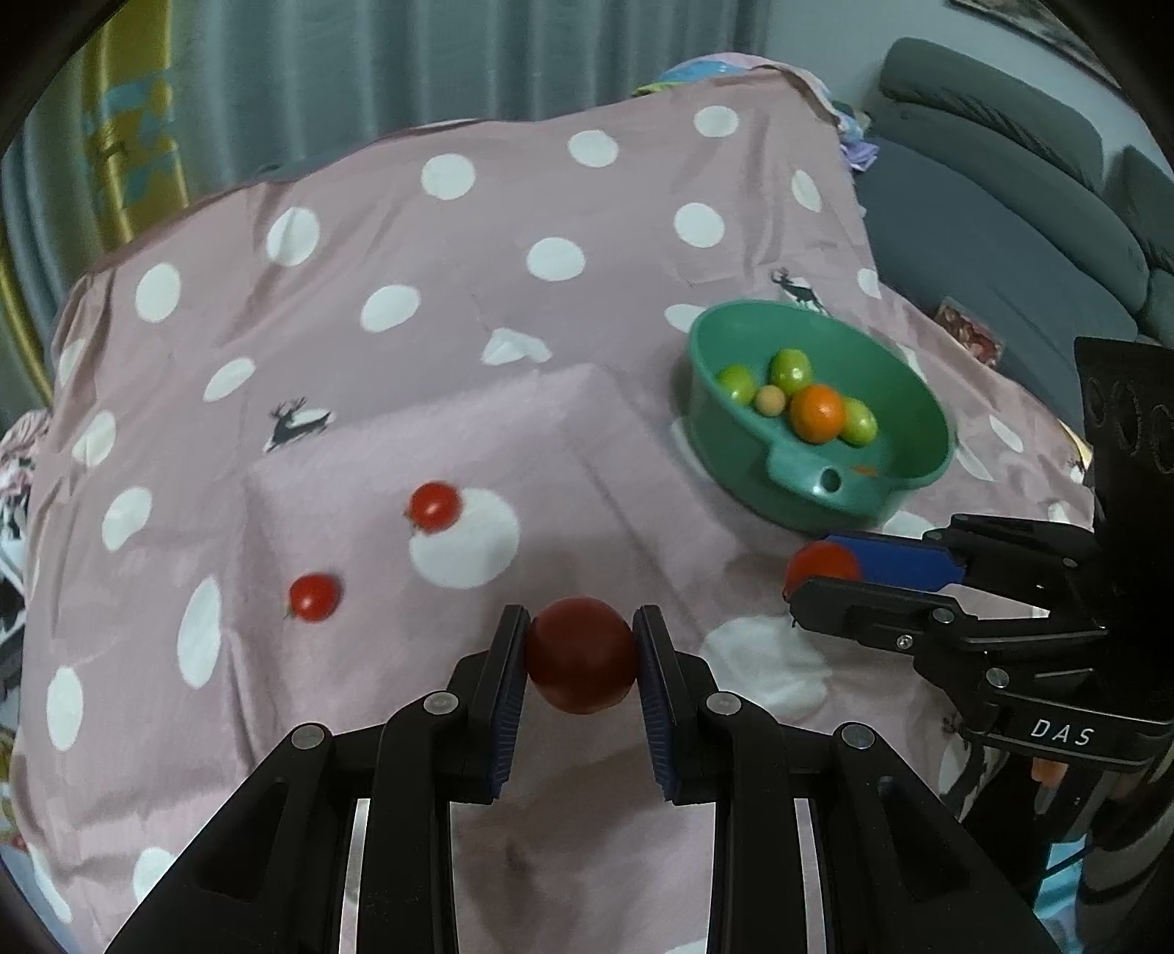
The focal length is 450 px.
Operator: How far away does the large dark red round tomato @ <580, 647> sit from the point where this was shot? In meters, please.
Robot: 0.102m
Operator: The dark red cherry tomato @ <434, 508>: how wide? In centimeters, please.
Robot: 3.1cm
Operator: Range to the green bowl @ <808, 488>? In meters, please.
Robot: 0.207m
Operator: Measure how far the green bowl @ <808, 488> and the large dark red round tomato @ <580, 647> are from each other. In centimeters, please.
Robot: 16.1cm
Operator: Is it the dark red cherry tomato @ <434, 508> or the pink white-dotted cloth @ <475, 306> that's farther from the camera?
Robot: The pink white-dotted cloth
